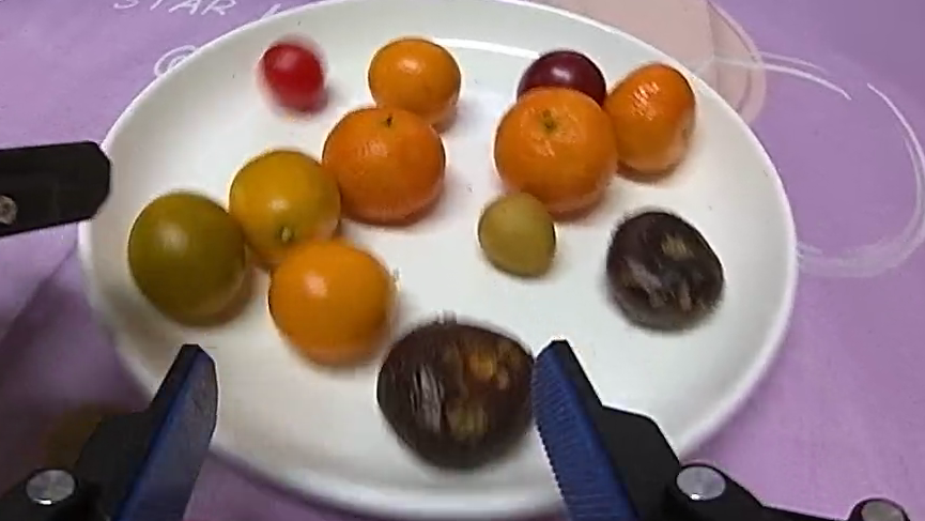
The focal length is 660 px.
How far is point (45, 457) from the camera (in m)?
0.160
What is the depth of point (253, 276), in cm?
22.1
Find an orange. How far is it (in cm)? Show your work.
Position in the image: (557, 135)
Edges: (503, 115), (610, 179)
Span in the image = sqrt((610 - 503)**2 + (179 - 115)**2) = 125 px
True span ~ 4.5 cm
Depth = focal length * true span / span in the image = 660 * 4.5 / 125 = 23.8 cm
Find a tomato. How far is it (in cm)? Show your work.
Position in the image: (290, 67)
Edges: (292, 42), (292, 108)
Span in the image = 108 - 42 = 66 px
True span ~ 2.9 cm
Depth = focal length * true span / span in the image = 660 * 2.9 / 66 = 29.0 cm
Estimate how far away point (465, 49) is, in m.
0.313
